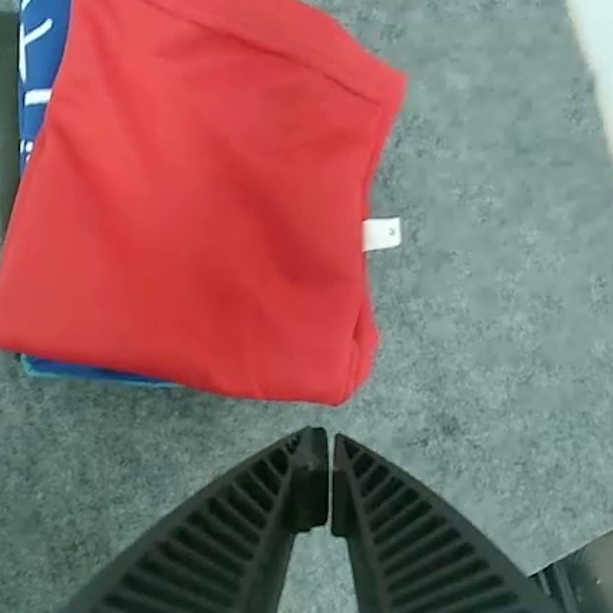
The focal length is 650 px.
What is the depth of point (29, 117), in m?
0.264
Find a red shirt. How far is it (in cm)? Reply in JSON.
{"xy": [185, 198], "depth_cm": 26.0}
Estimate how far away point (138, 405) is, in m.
0.305
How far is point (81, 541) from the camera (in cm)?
28.8
